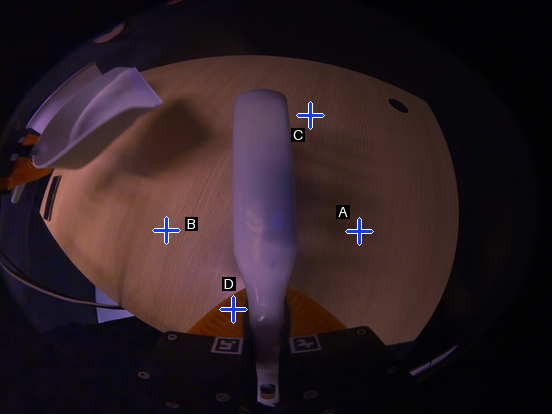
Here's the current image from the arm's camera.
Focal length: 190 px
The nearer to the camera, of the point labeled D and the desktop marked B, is the point labeled D.
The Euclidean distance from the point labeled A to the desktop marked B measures 22.4 centimetres.
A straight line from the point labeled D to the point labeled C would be 25.4 centimetres long.
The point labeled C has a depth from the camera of 21.6 centimetres.
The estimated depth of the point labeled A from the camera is 18.7 centimetres.
